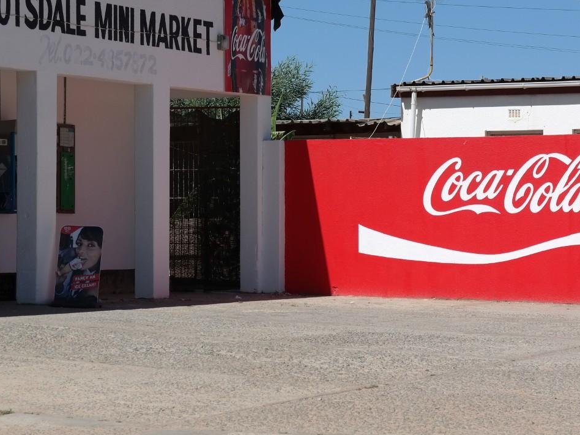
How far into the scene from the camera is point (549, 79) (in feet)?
97.2

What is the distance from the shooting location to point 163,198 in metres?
20.9

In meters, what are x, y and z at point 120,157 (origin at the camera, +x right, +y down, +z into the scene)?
(-3.02, -1.07, 23.17)

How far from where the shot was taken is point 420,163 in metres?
21.3

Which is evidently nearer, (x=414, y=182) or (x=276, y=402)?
(x=276, y=402)

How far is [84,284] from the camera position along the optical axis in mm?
19013

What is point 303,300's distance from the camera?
21.2m

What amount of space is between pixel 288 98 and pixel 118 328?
42.6 metres

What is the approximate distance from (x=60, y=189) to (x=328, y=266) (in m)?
4.69

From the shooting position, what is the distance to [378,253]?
21.7 meters

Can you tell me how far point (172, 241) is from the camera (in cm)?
2318

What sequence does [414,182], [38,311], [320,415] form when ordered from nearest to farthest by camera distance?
[320,415], [38,311], [414,182]

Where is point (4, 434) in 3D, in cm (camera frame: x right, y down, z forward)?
(-189, 143, 870)

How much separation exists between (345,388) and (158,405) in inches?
66.7

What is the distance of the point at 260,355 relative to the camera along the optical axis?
13.1 m

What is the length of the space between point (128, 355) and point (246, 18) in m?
10.8

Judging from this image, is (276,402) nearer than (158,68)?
Yes

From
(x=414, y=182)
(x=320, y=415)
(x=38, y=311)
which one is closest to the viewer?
(x=320, y=415)

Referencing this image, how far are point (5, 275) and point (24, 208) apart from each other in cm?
198

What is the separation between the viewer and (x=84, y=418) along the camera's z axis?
9.37 m

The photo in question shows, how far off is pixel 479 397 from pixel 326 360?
2.67 m

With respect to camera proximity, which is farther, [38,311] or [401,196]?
[401,196]

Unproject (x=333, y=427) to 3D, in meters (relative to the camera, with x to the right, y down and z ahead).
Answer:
(0.30, 1.43, 8.94)
